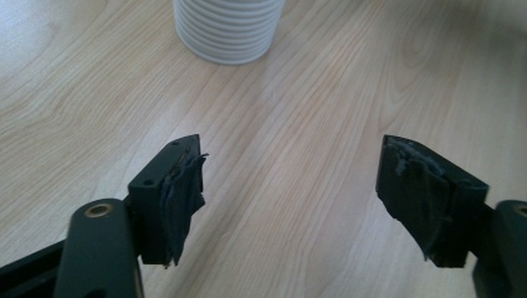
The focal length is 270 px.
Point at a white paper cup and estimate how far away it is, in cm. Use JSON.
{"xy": [225, 27], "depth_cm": 16.1}
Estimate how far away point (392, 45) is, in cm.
23.3
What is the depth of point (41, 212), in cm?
13.4
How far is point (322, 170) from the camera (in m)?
0.175
